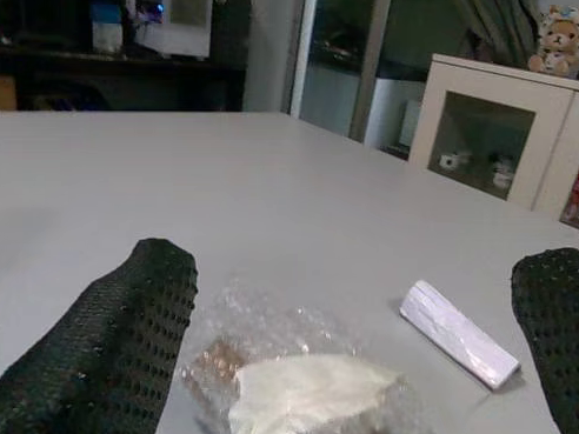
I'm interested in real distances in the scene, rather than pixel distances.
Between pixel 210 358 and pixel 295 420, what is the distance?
6.1 cm

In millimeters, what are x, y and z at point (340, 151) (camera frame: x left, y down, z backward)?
(-89, -114, -823)

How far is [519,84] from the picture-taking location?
1021 millimetres

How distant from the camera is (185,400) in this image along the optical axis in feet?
0.863

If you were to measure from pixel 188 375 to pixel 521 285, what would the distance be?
0.182 meters

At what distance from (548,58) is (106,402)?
4.555ft

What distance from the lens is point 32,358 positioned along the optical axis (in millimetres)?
63

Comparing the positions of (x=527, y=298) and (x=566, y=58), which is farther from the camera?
(x=566, y=58)

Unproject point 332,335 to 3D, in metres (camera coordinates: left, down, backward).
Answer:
(-0.026, 0.073, -0.290)

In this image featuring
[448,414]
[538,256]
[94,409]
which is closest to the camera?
[94,409]

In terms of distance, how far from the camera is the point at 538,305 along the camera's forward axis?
90 mm

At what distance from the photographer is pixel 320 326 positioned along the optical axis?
29.3 cm

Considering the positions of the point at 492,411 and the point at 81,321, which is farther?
the point at 492,411

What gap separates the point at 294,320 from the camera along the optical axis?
28.5 centimetres

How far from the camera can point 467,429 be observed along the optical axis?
26.8 centimetres

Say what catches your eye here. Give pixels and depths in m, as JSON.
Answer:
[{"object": "small white roll", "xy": [459, 333], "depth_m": 0.328}]

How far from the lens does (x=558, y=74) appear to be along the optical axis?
3.869ft

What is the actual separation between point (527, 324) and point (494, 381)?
0.236 metres
